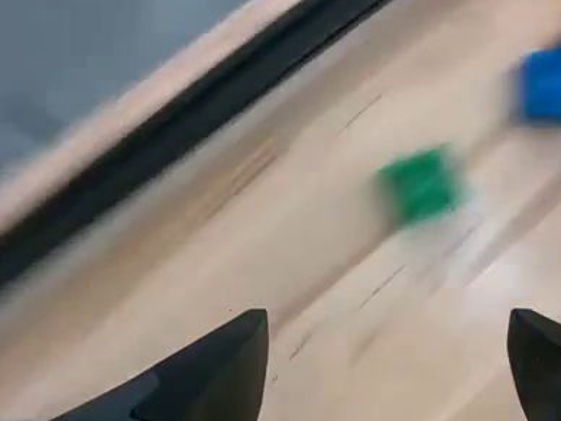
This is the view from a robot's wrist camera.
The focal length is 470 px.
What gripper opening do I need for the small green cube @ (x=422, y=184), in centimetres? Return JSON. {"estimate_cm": 3.2}
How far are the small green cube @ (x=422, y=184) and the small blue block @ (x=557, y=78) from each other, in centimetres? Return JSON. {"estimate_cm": 8.6}
